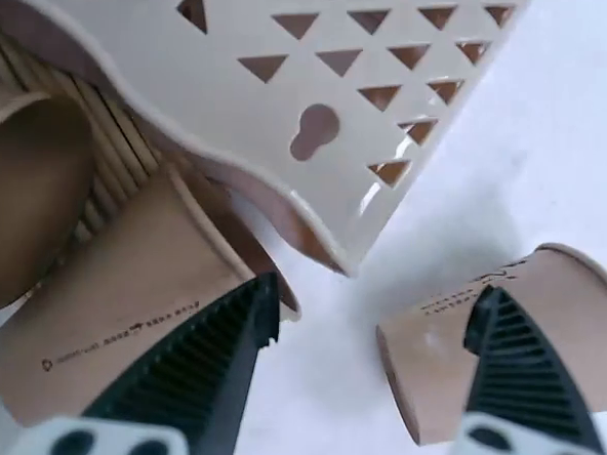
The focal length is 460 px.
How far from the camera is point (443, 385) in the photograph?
180mm

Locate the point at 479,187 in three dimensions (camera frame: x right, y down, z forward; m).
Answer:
(0.089, -0.021, 0.239)

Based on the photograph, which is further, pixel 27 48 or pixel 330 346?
pixel 330 346

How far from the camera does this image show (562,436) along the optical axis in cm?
7.8

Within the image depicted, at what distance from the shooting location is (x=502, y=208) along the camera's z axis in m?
0.243

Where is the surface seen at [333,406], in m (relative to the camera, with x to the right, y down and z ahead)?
(0.015, 0.087, 0.227)

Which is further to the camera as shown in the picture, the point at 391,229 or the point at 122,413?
the point at 391,229

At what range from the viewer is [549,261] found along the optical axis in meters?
0.192

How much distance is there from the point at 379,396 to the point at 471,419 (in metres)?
0.162

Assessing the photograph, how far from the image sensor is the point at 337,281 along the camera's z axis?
0.737ft

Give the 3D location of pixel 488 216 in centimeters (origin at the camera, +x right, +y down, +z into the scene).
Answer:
(9.5, -0.6, 24.1)

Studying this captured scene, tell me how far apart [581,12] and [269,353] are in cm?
23.8

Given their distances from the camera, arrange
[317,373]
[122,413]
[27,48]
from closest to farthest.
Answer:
[122,413] → [27,48] → [317,373]

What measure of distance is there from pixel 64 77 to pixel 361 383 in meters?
0.191

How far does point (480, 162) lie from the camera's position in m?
0.239

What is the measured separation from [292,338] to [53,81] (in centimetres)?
15.1

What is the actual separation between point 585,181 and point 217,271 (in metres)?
0.209

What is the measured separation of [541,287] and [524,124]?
9.9cm

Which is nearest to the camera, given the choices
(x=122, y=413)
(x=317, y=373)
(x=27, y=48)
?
(x=122, y=413)

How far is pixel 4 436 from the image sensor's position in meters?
0.196

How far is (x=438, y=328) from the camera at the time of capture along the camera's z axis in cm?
18.7

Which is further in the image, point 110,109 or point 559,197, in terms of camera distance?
point 559,197

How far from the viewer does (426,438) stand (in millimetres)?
186
